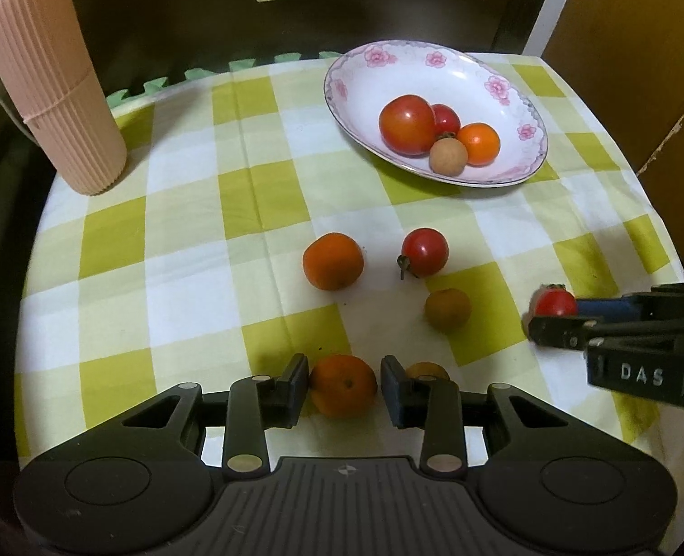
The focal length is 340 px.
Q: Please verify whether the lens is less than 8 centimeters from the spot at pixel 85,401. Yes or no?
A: no
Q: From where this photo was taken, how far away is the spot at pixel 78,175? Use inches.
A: 7.1 inches
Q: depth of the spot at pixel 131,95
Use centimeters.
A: 26.9 centimeters
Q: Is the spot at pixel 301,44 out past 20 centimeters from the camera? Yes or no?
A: yes
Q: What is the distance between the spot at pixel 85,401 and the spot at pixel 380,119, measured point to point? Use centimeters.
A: 26.2 centimeters
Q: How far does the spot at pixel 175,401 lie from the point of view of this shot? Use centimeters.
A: 8.7 centimeters
